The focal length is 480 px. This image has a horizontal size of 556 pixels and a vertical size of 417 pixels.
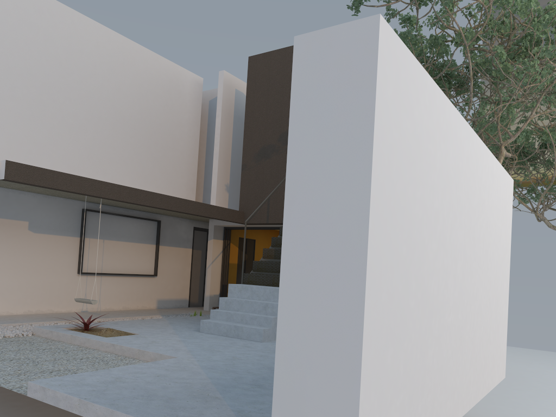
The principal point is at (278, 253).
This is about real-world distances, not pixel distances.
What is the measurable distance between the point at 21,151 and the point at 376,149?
26.3 feet

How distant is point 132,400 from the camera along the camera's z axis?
11.2 feet

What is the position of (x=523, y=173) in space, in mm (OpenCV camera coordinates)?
(7260, -2374, 14166)

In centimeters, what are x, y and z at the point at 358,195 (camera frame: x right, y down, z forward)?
(39, -28, 229)

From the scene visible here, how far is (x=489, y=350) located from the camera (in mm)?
4815

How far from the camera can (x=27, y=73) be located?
8.48 metres

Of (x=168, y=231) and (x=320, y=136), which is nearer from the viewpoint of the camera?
(x=320, y=136)

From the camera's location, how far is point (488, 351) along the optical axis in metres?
4.79

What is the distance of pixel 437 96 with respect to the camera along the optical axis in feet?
10.2

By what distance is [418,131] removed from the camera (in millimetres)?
2800

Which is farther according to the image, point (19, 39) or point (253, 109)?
point (253, 109)

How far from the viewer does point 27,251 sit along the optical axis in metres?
8.58

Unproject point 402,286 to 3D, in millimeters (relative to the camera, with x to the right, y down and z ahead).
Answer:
(686, 180, 2651)

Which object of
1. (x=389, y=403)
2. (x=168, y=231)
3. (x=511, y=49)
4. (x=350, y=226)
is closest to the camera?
(x=350, y=226)

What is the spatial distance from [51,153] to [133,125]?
6.77 feet

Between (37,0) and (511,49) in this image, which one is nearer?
(511,49)

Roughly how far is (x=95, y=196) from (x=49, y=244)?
2123mm

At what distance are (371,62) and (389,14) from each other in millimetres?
5000

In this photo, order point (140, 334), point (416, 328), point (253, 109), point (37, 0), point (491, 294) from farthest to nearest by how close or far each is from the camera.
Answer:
point (253, 109), point (37, 0), point (140, 334), point (491, 294), point (416, 328)

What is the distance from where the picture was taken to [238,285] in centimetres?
759

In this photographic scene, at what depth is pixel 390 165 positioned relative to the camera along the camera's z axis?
2455mm

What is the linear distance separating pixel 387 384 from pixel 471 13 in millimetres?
6521

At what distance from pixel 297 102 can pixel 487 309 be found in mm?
3202
